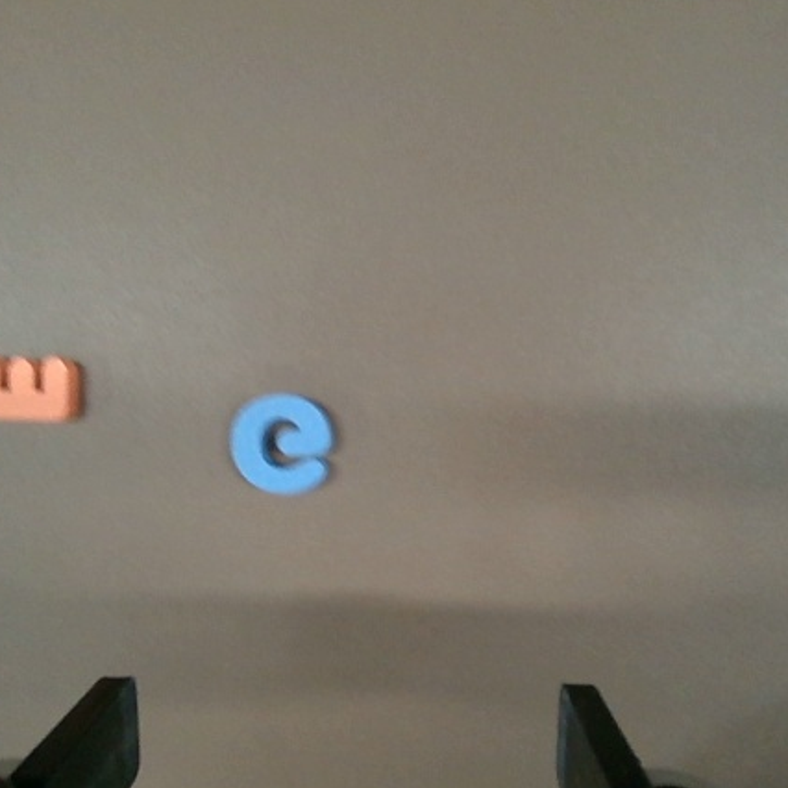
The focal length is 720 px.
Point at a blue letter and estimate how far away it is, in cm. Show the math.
Position in the image: (283, 437)
Edges: (232, 444), (332, 444)
Size in the image = 332 - 232 = 100 px
Real size ≈ 3.2 cm
Distance = focal length × real size / size in the image = 720 × 3.2 / 100 = 23.0 cm
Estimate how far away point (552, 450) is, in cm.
23.5
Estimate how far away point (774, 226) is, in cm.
22.6
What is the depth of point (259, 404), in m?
0.229
